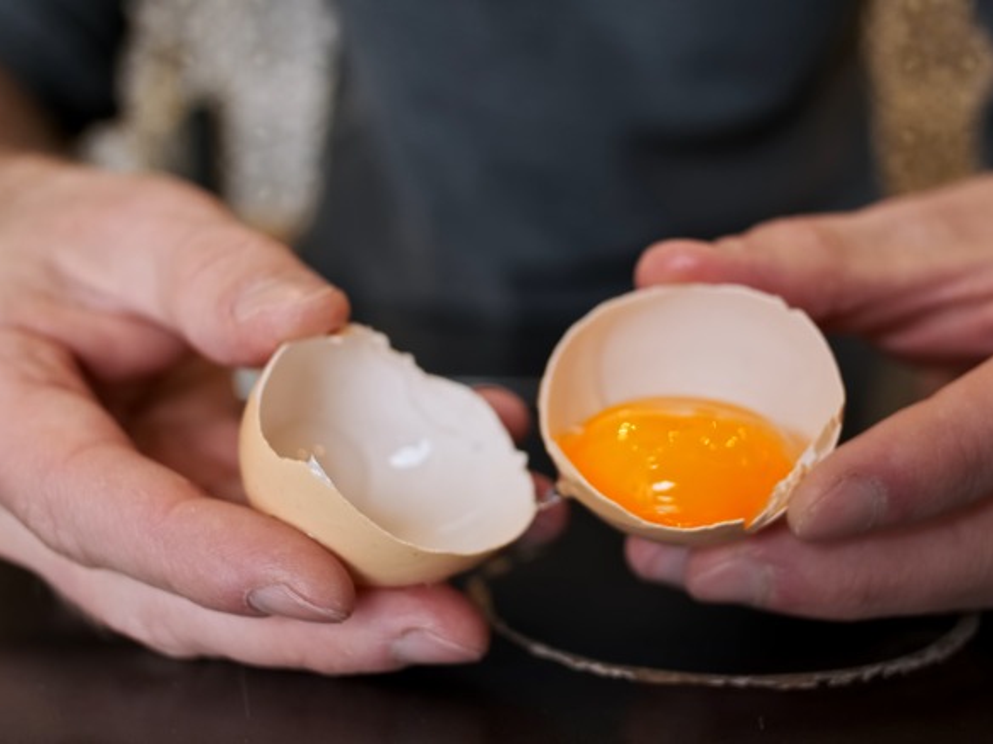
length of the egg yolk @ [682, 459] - 35 mm
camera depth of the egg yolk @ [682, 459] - 288 mm
